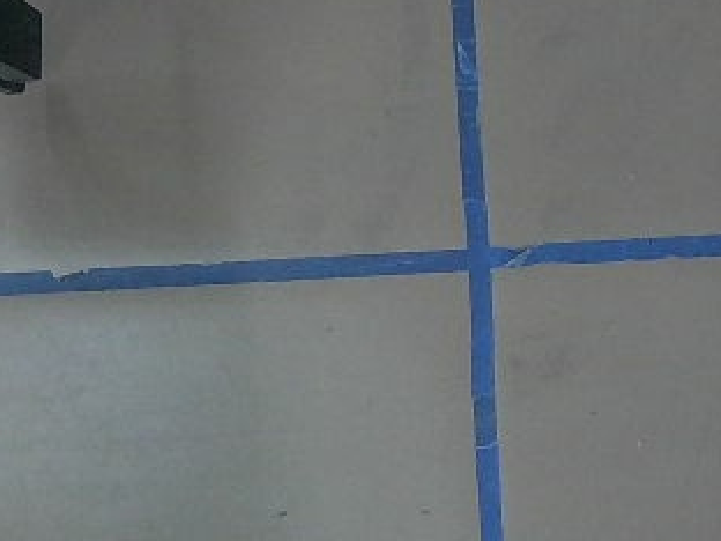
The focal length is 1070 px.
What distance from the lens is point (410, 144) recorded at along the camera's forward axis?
0.481 m

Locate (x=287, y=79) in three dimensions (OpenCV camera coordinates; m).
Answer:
(-0.033, -0.086, 0.482)

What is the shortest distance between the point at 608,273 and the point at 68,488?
261 millimetres

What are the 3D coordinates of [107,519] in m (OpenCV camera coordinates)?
(-0.113, 0.111, 0.499)

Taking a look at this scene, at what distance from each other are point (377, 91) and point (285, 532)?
0.203 meters

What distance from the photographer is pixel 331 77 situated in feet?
1.577

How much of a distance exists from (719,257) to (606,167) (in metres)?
0.065

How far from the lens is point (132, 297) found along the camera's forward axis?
49.2 centimetres

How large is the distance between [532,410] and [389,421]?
6.5 cm

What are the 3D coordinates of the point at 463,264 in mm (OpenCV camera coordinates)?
(46, -3, 483)

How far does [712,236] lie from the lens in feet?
1.558

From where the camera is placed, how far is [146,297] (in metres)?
0.492

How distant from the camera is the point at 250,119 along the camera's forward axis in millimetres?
484

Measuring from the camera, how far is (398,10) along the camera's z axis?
1.565 feet

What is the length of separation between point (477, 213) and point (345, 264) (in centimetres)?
6.4

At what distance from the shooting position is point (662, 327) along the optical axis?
47.9cm

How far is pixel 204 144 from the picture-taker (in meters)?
0.486

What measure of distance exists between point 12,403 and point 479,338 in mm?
211
